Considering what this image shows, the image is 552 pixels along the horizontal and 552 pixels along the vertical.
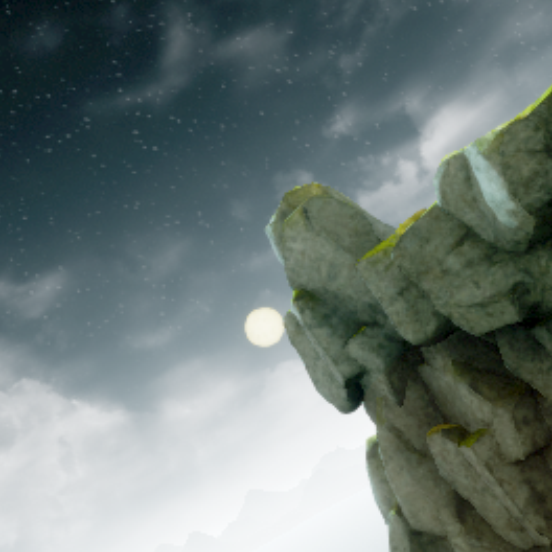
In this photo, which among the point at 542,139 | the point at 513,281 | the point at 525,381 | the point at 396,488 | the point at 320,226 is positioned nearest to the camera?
the point at 542,139

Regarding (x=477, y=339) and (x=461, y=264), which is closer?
(x=461, y=264)

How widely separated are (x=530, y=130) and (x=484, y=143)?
72cm

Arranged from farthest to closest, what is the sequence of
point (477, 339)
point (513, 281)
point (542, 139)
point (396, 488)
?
point (396, 488), point (477, 339), point (513, 281), point (542, 139)

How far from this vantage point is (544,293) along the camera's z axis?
1279cm

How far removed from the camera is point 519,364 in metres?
14.2

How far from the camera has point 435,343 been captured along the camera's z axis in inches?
624

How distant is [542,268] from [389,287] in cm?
376

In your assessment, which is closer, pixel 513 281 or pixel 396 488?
pixel 513 281

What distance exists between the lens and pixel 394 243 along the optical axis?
51.3ft

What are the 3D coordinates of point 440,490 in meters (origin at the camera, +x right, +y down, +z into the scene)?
(4.10, 5.45, 16.50)

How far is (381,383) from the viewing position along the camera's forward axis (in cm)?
1725

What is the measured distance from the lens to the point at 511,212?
455 inches

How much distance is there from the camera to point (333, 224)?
59.6 ft

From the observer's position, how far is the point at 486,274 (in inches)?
527

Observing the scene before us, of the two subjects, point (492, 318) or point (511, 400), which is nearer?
point (492, 318)

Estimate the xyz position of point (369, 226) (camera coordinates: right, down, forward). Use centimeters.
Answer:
(234, -108, 1804)

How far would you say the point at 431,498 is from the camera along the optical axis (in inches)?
651

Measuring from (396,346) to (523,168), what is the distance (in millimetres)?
6763

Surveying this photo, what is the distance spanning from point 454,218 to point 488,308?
6.09 feet

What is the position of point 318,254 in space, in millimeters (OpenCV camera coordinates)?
(1085, -410, 18178)

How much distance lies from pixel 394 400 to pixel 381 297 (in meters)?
3.08

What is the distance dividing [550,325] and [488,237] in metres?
2.06
